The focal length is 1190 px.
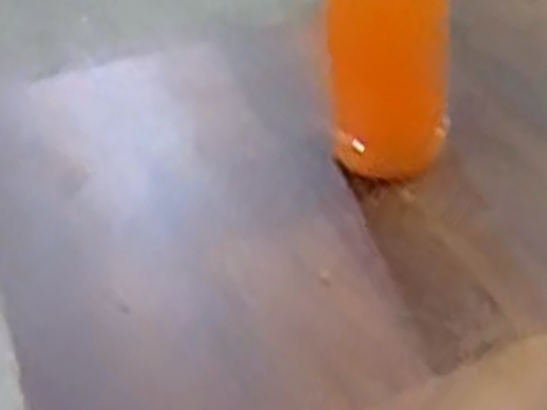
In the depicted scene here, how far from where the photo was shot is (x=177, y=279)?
60.6 cm

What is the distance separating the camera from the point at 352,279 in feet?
1.911

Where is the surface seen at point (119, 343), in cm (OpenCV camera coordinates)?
(-7.2, 6.5, 57.3)

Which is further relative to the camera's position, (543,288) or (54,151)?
(54,151)

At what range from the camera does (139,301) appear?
595 millimetres

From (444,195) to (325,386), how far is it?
5.77 inches

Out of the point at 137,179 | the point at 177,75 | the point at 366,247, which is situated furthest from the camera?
the point at 177,75

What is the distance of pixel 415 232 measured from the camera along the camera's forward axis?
60.3cm

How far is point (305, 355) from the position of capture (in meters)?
0.545

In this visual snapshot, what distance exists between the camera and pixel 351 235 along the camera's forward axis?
60.9 centimetres

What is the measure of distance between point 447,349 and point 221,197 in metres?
0.177

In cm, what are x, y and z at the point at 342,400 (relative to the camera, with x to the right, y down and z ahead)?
(3.0, 8.4, 51.8)

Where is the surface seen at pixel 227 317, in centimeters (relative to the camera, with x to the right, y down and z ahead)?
(-2.2, 5.4, 57.8)

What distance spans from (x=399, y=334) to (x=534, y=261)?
0.086 meters

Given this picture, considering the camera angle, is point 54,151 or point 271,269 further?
point 54,151

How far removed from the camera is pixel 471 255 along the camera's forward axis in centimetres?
59.0

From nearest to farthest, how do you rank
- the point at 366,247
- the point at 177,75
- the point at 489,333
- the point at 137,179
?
1. the point at 489,333
2. the point at 366,247
3. the point at 137,179
4. the point at 177,75

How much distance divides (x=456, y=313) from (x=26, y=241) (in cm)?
23.7

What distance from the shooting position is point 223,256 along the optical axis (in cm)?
61.6

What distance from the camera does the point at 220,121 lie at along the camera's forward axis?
719 millimetres

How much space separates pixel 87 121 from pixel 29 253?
12.6 centimetres

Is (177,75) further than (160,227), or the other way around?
(177,75)

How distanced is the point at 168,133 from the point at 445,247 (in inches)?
8.13
